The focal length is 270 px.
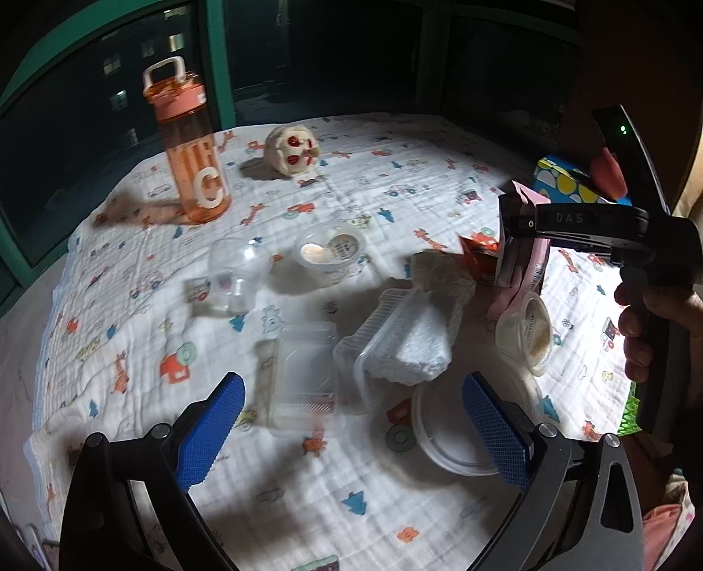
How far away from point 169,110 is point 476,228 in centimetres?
40.9

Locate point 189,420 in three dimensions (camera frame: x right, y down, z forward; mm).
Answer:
(-54, 41, 72)

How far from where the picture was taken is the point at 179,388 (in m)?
0.188

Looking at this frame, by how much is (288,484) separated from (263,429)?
45mm

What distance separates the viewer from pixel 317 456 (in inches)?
6.37

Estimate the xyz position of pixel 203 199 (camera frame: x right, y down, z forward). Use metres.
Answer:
(-0.195, -0.131, 0.303)

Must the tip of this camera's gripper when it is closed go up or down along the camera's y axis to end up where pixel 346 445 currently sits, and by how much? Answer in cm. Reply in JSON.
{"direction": "down", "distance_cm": 6.6}

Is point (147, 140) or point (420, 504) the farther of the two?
point (147, 140)

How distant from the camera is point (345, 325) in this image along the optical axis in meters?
0.231

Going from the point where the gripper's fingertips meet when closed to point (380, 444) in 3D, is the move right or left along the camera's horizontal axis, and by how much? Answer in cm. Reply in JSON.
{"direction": "right", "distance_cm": 2.1}

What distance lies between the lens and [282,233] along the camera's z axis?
0.309m

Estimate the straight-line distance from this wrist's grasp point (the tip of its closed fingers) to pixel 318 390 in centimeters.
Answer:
5.4

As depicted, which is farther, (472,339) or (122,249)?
(122,249)

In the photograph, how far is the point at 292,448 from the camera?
6.51 inches

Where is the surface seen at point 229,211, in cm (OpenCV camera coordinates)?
(-17.4, -12.4, 34.5)

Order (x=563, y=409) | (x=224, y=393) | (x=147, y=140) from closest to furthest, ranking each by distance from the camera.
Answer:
(x=224, y=393), (x=563, y=409), (x=147, y=140)

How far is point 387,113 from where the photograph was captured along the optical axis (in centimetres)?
62.7

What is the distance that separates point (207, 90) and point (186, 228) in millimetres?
313

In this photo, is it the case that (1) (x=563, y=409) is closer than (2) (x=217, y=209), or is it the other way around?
(1) (x=563, y=409)

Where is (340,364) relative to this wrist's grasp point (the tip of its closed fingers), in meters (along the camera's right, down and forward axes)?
(-0.006, 0.008, 0.042)

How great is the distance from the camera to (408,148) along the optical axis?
1.610ft

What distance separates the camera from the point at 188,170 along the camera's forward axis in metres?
0.269

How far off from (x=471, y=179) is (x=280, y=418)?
1.515 feet

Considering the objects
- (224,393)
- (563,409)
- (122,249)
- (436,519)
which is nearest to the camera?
(224,393)

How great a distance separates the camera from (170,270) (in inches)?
10.81

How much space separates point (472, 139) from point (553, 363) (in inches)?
24.83

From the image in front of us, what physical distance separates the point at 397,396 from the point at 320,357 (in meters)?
0.064
